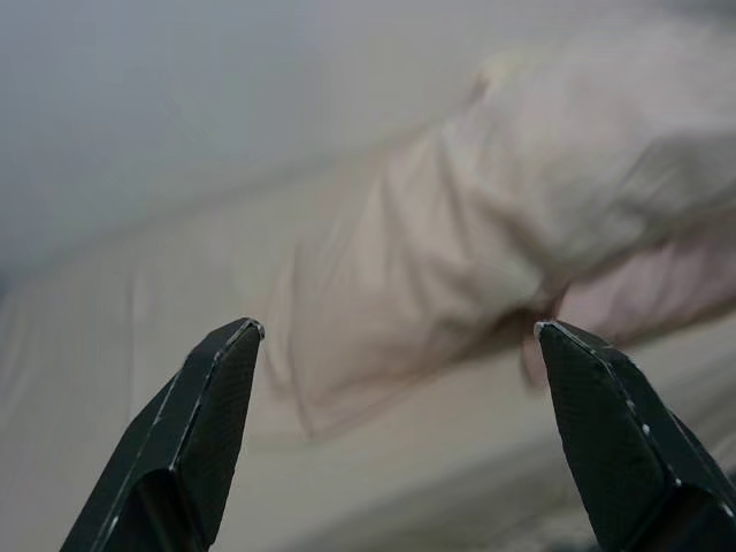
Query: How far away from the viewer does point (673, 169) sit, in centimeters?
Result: 43.5
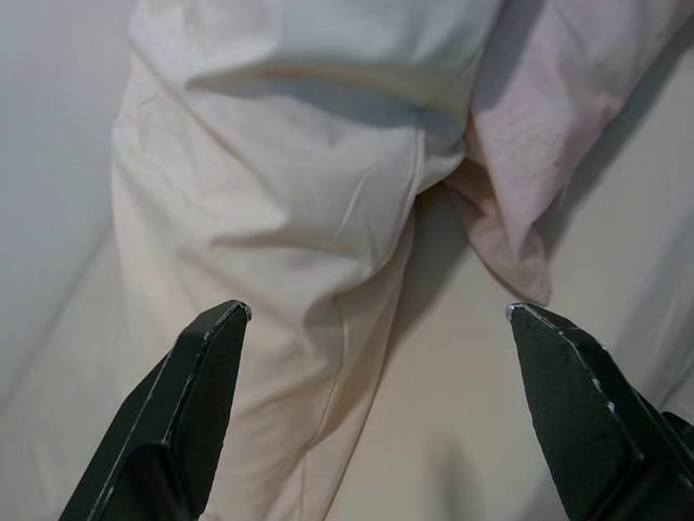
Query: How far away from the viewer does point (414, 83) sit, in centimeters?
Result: 20.3
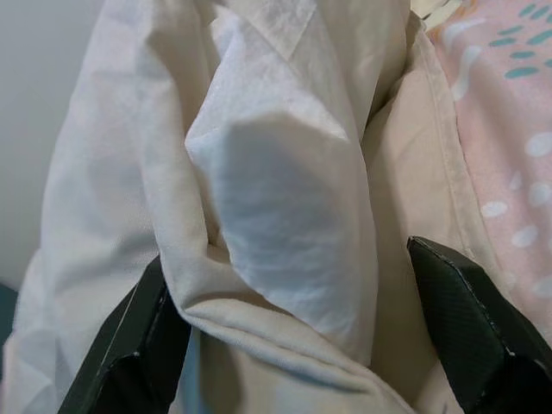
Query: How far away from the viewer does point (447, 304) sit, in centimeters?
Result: 8.9
